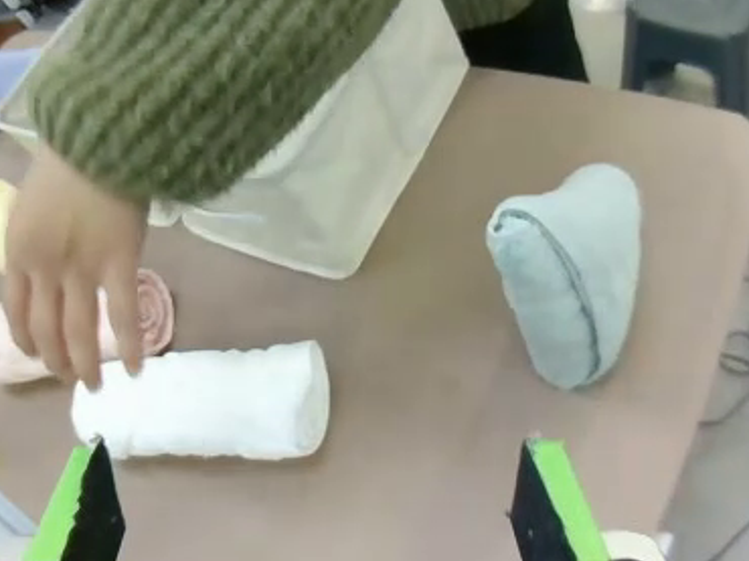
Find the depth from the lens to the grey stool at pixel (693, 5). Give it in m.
approximately 1.261m
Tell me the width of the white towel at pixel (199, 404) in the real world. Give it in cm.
approximately 8.3cm
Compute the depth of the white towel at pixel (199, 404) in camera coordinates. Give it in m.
approximately 0.550m
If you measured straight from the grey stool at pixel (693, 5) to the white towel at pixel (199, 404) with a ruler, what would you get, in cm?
approximately 127.4cm
